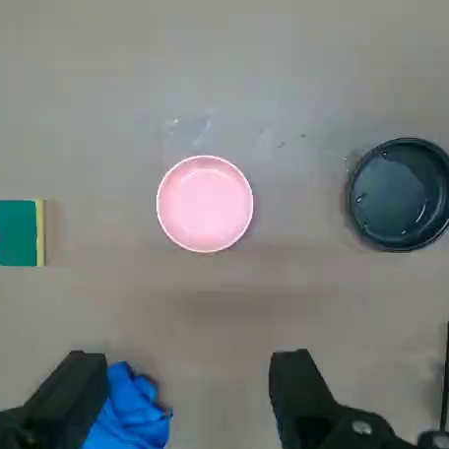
width of the pink bowl at [205, 202]? Use millimetres. Return JSON. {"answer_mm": 135}
How far does the pink bowl at [205, 202] lie from the point of view of this shot? Use millimetres. Return JSON. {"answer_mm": 568}
